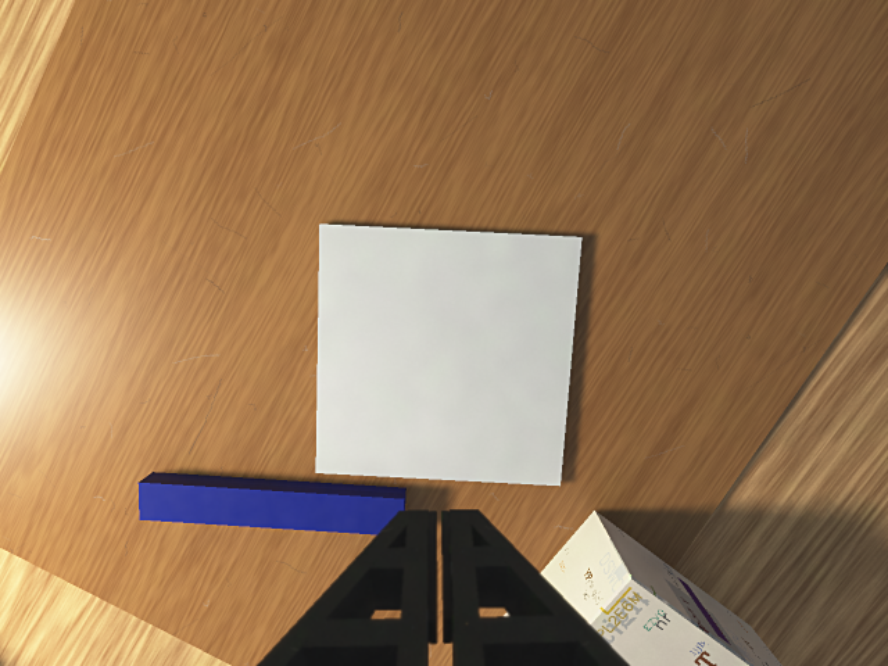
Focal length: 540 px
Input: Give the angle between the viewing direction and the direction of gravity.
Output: 9°
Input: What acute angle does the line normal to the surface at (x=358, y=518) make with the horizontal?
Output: 90°
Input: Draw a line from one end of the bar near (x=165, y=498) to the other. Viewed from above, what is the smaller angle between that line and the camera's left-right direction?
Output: 3°
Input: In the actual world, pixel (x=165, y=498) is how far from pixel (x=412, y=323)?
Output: 4.8 inches
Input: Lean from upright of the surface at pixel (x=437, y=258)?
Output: 90°
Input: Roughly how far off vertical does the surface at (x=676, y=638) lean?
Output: 90°
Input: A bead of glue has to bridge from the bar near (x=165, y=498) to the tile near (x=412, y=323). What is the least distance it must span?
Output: 0.2 inches
